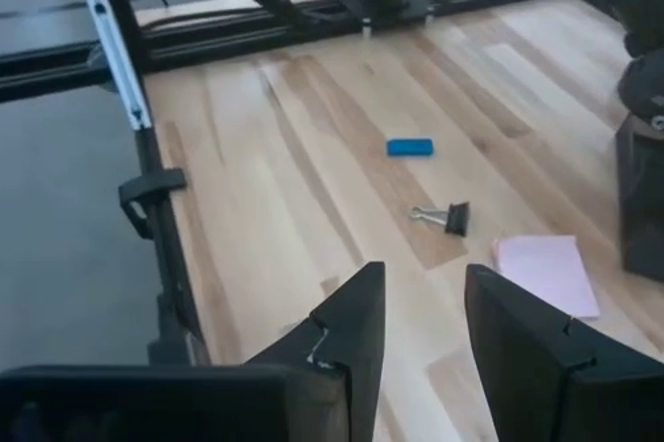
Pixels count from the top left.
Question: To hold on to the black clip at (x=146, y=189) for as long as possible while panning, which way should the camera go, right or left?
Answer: left

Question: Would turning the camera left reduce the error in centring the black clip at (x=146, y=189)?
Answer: yes

